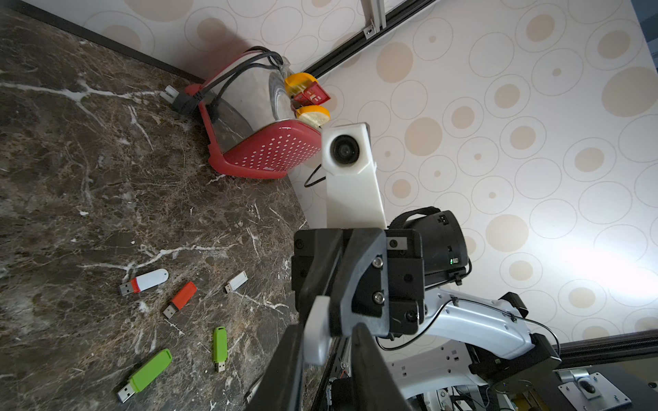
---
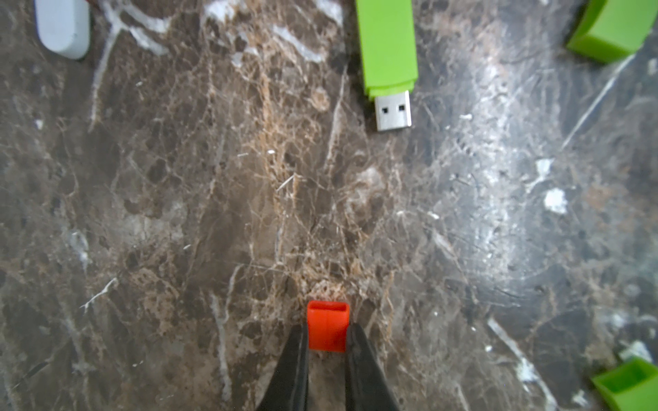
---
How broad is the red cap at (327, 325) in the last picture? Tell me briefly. roughly 0.016 meters
